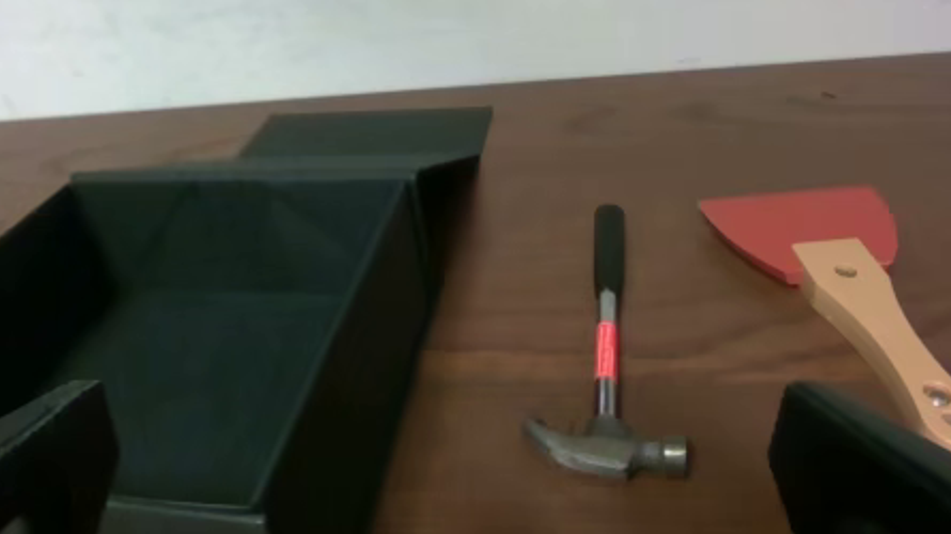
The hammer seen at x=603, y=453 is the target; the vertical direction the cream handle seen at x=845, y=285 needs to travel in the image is down.
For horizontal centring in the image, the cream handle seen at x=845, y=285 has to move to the left.
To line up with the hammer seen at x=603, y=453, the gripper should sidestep right.
